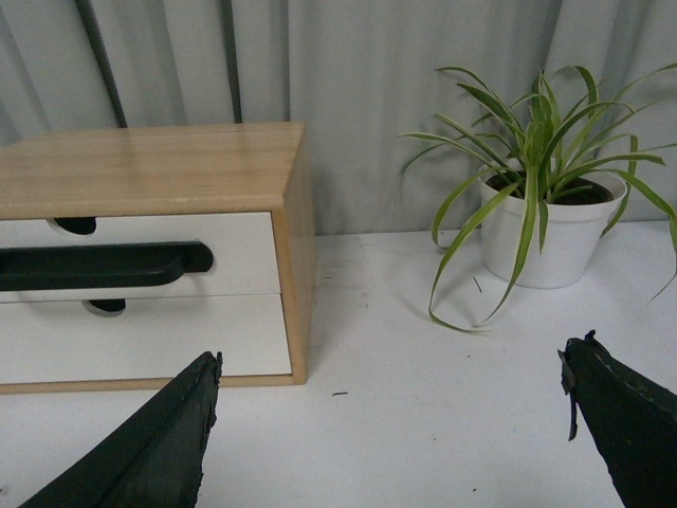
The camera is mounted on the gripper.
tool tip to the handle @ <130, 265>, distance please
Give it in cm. 29.1
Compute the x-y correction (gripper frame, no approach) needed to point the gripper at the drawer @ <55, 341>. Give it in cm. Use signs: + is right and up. [-28.0, -19.9]
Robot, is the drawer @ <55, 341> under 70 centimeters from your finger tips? Yes
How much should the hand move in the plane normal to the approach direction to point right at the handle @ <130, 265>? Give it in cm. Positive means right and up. [-17.4, -10.1]
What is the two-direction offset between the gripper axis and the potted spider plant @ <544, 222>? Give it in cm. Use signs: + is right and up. [21.1, -12.2]
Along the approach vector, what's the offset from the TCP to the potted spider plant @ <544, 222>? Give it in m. 0.335
